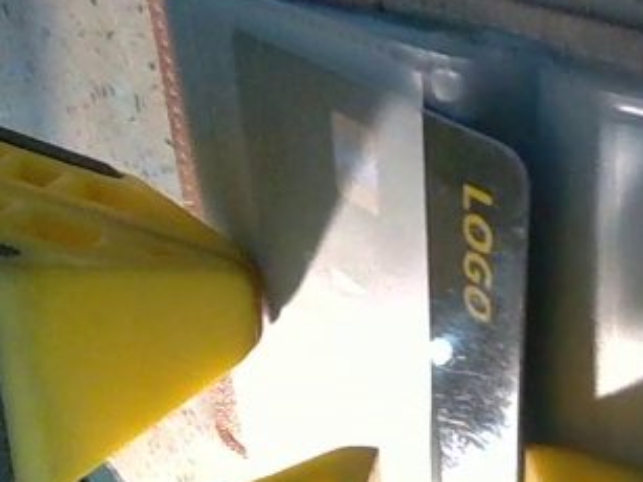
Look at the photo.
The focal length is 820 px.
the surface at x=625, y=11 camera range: 6.9 centimeters
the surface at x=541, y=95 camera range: 7.6 centimeters
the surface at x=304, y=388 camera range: 13.9 centimeters
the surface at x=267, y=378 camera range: 15.1 centimeters
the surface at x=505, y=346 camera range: 8.9 centimeters
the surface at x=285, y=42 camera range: 10.5 centimeters
